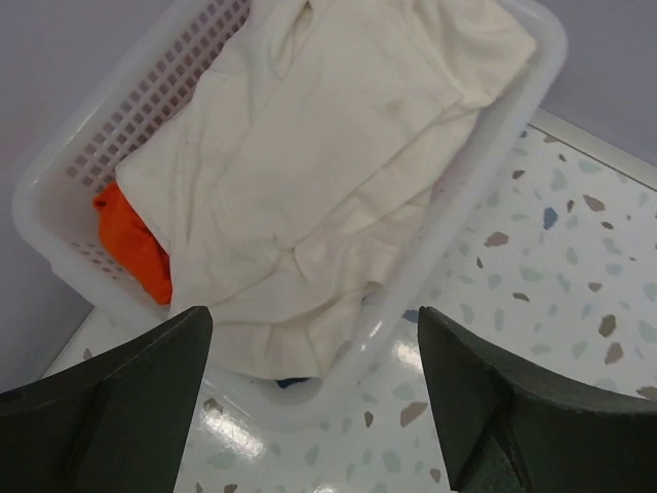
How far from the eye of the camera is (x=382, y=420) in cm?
32.8

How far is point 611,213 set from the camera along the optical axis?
1.174 ft

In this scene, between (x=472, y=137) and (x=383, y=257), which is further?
(x=472, y=137)

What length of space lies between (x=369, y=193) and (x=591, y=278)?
0.707 ft

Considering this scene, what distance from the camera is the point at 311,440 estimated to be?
0.327m

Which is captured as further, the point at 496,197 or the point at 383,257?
the point at 496,197

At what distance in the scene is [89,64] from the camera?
0.274 metres

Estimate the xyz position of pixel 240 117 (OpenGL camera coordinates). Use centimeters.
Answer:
(-6.9, 9.6, -29.1)

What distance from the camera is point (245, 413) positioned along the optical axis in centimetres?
23.7

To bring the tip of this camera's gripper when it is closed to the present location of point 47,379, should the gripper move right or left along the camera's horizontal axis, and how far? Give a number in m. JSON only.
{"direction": "left", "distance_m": 0.052}

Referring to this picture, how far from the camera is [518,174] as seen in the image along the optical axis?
0.370 meters

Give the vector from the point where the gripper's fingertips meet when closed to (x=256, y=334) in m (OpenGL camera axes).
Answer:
(-0.043, -0.030, -0.109)

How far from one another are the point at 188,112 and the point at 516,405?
0.293m

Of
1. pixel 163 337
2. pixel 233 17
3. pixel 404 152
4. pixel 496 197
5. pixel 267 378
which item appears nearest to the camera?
pixel 163 337

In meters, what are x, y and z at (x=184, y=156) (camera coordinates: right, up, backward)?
(-0.108, 0.067, -0.286)

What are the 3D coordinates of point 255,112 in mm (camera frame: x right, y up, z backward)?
(-58, 100, -290)

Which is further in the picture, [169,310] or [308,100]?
[308,100]

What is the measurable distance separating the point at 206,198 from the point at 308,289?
95 mm

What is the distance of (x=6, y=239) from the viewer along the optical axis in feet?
0.939

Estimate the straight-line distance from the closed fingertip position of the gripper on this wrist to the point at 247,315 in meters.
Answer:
0.122

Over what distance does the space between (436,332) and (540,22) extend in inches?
10.81

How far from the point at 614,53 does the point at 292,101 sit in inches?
10.04

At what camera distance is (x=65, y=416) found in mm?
67

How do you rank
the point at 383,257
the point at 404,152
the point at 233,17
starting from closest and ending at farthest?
the point at 383,257 → the point at 404,152 → the point at 233,17

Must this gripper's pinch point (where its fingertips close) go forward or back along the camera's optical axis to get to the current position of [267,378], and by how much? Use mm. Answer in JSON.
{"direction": "forward", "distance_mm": 101}

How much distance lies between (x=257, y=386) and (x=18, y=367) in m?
0.252

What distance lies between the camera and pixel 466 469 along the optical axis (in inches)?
3.79
